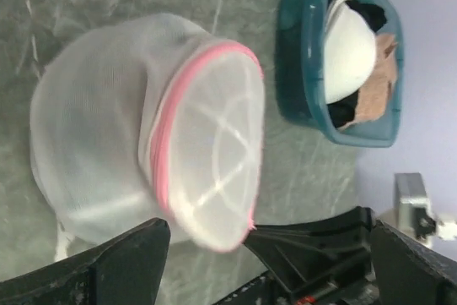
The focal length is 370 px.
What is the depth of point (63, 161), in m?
0.237
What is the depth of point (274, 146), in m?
0.511
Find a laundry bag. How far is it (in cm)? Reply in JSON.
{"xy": [148, 100], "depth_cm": 21.3}
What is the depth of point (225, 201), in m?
0.263
